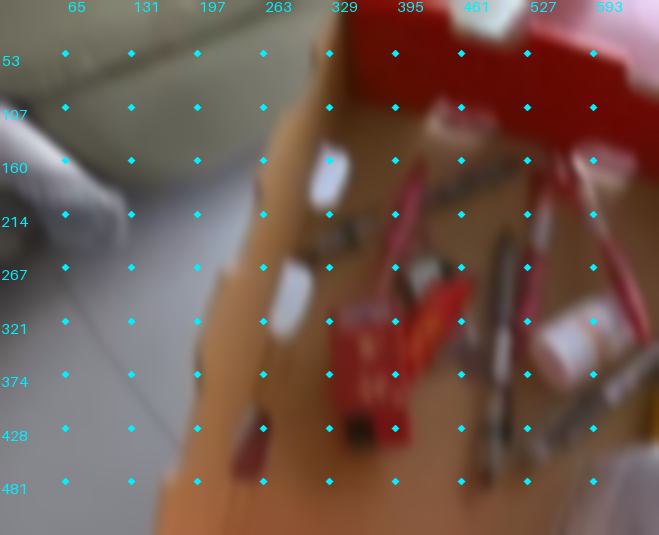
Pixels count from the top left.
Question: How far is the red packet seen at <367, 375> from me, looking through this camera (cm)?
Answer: About 24.3 cm.

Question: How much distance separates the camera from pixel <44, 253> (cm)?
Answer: About 95.8 cm.

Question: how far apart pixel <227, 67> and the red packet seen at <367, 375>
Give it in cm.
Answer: About 59.3 cm.

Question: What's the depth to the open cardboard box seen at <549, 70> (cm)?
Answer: About 25.6 cm.

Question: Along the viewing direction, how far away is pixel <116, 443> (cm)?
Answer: About 81.2 cm.

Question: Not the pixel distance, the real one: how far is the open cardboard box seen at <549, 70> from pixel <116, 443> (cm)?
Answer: About 82.2 cm.

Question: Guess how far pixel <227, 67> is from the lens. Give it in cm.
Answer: About 70.7 cm.

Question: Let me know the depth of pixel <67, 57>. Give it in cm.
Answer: About 56.2 cm.

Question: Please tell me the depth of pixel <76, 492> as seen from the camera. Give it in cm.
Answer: About 78.4 cm.

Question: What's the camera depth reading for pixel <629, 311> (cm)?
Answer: About 24.3 cm.

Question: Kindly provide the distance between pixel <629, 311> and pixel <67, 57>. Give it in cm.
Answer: About 63.2 cm.

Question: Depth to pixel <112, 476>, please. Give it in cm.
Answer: About 79.2 cm.

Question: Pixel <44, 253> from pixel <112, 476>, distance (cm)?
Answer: About 45.5 cm.

